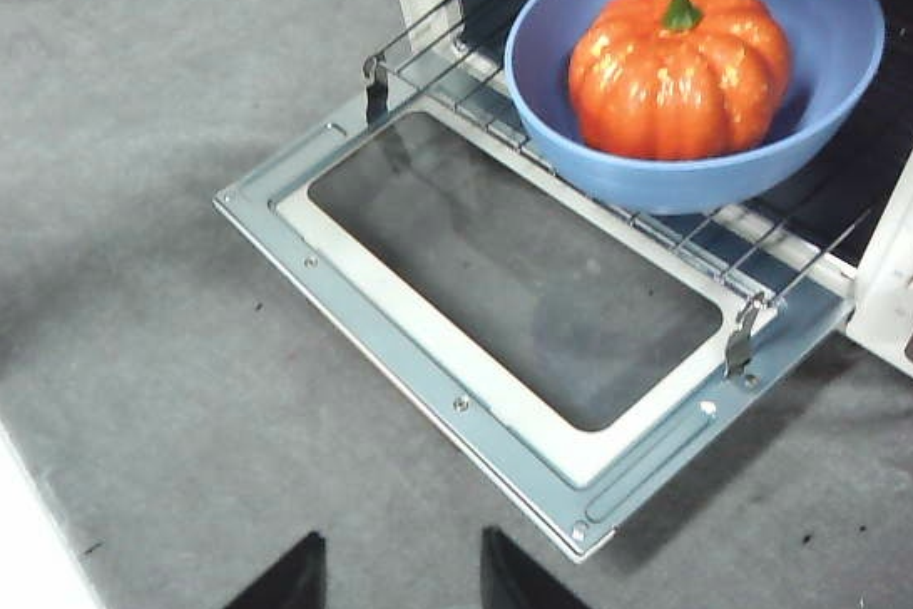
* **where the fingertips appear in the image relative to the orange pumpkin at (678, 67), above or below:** below
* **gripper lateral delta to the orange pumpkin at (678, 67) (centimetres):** right: 10.1
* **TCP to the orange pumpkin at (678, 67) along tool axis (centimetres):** 19.5
